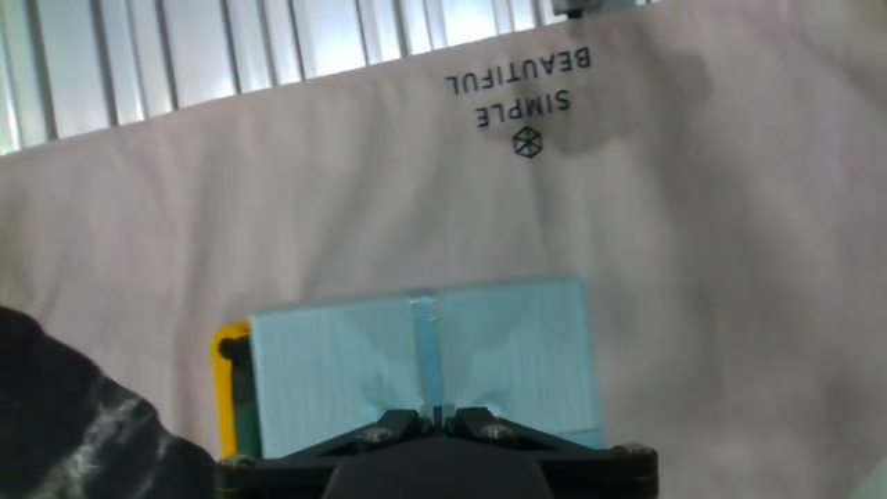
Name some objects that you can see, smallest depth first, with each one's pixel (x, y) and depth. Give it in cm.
- yellow and black object: [230, 356], 34.0 cm
- beige cloth: [714, 173], 35.6 cm
- black cloth: [68, 430], 37.3 cm

